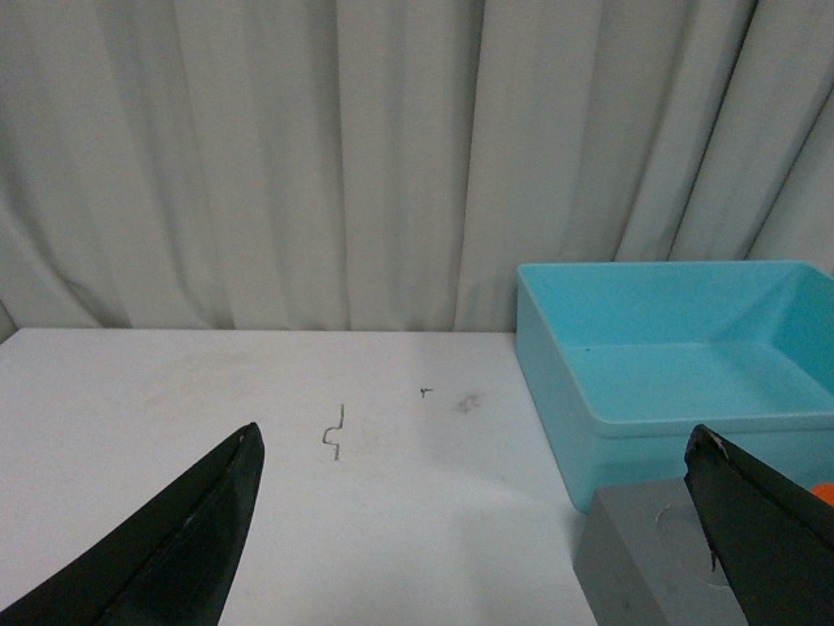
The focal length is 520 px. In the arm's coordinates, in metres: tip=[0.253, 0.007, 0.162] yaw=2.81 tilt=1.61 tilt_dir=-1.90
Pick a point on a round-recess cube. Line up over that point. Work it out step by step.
Round-recess cube: pixel (652, 554)
Going straight down, the gripper lands: below the image
Offset right in the image ≈ 0.122 m
Offset up in the image ≈ 0.106 m
Image right, in the arm's axes = (cos(yaw), sin(yaw)) = (cos(2.81), sin(2.81)) = (-0.946, 0.326)
Image up, in the arm's axes = (-sin(yaw), cos(yaw)) = (-0.326, -0.946)
Move = offset right * image right + offset up * image up = 0.122 * (-0.946, 0.326) + 0.106 * (-0.326, -0.946) = (-0.150, -0.061) m
Goal = tip + move = (0.253, 0.007) + (-0.150, -0.061) = (0.103, -0.054) m
Distance to move = sqrt((-0.150)^2 + (-0.061)^2) = 0.162 m
Lined up to begin with (within 0.02 m)? 0.162 >= 0.02, so no
